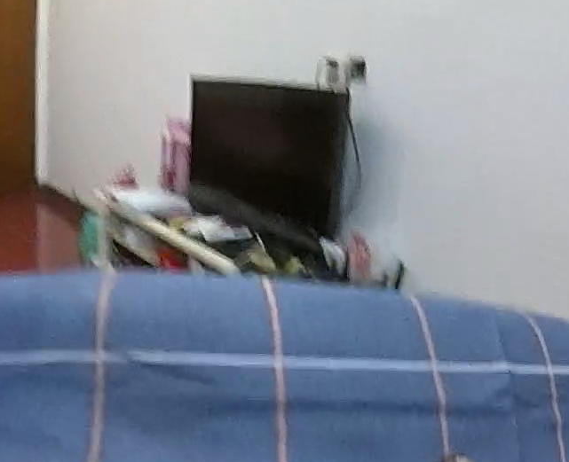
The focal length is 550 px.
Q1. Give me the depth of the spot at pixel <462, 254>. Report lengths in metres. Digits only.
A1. 1.43

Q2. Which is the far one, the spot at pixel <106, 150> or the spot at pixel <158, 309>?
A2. spot at pixel <106, 150>

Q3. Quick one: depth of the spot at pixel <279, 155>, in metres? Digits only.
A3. 1.74

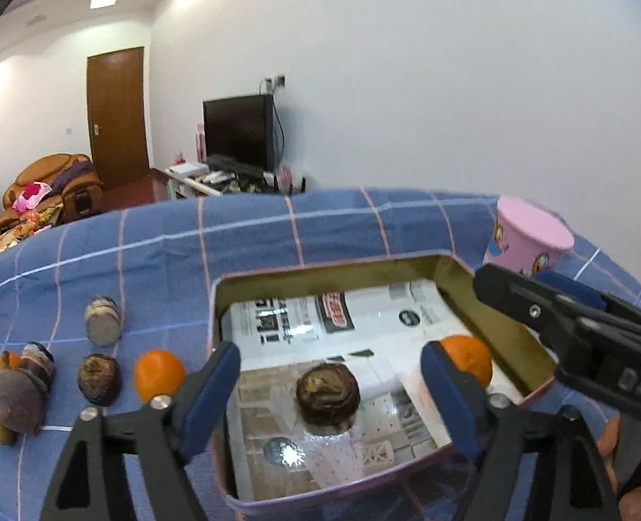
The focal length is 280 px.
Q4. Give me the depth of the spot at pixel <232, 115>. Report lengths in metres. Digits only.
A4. 1.48

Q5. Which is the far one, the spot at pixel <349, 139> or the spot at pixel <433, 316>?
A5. spot at pixel <349, 139>

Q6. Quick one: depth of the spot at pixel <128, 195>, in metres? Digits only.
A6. 2.84

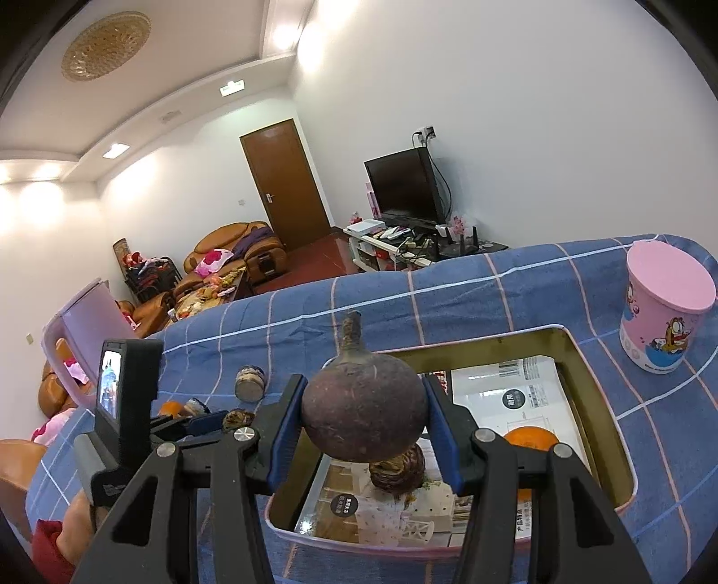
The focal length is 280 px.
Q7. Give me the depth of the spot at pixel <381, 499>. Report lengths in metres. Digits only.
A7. 0.15

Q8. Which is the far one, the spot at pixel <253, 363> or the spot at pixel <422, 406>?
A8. spot at pixel <253, 363>

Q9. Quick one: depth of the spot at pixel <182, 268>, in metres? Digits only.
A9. 3.65

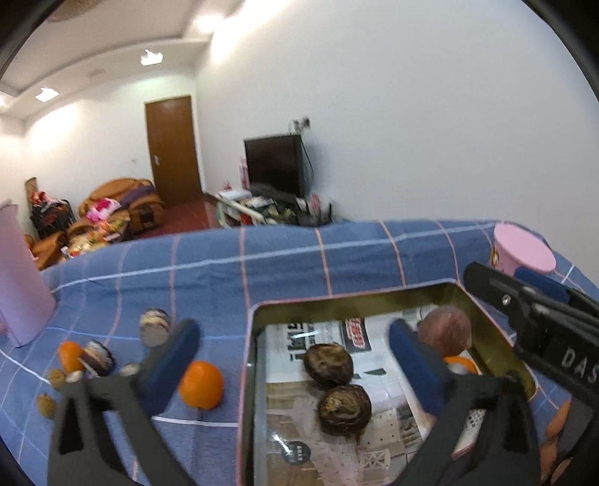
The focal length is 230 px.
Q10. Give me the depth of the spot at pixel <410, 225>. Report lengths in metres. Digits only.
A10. 0.28

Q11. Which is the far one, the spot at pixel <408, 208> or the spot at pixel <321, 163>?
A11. spot at pixel <321, 163>

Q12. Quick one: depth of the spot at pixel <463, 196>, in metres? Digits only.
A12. 0.76

